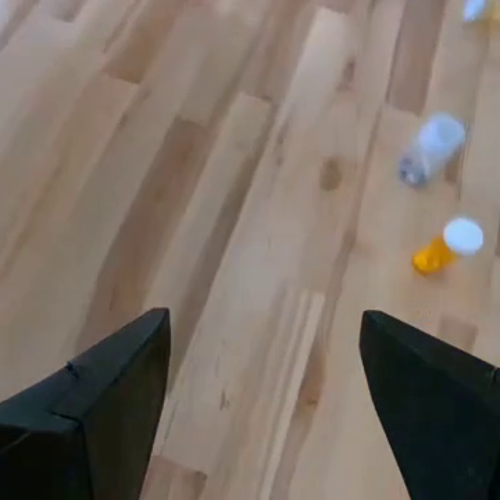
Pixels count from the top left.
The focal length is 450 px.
Q1. Quick check: is the white bottle at (439, 140) less than 20 millimeters wide? Write 1 for yes and 0 for no.
A1. 0

Q2. For moving the small yellow bottle at (460, 243) to the white bottle at (439, 140), state the direction in the image: up or down.
A2. up

